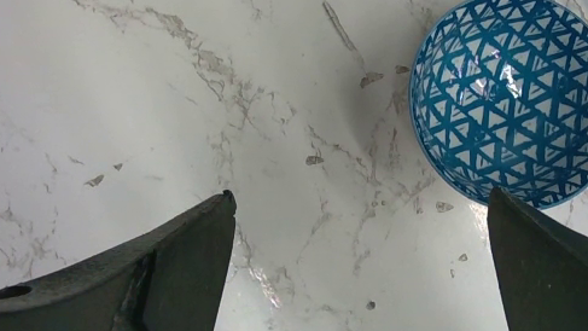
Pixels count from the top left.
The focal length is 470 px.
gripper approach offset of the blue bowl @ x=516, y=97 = 5.1in.
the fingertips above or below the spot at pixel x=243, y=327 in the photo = Above.
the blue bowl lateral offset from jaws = Right: 3.8in.
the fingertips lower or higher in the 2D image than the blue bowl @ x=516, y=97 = Lower.
